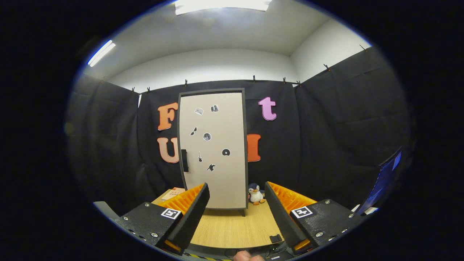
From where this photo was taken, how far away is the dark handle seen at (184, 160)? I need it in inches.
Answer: About 23.0in
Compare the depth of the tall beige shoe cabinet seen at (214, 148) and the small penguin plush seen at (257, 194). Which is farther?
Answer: The small penguin plush
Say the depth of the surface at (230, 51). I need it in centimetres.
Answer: About 159.3cm
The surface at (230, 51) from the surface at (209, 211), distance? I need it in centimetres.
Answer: About 249.6cm
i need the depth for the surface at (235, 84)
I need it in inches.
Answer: About 47.3in
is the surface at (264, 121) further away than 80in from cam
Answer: Nope
